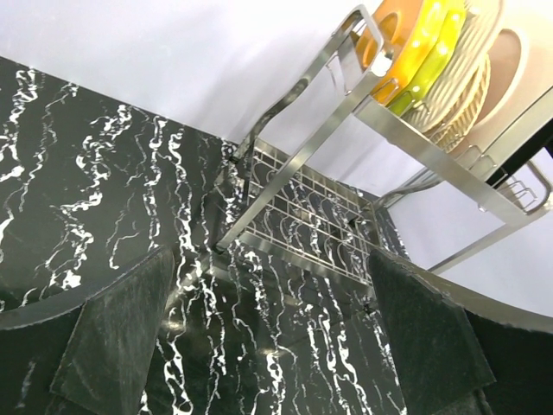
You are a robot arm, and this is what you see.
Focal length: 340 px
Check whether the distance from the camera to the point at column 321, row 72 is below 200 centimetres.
yep
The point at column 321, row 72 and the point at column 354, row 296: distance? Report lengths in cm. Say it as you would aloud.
fifty centimetres
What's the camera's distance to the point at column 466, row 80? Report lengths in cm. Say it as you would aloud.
forty centimetres
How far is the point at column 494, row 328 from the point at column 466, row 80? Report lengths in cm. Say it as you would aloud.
forty-two centimetres
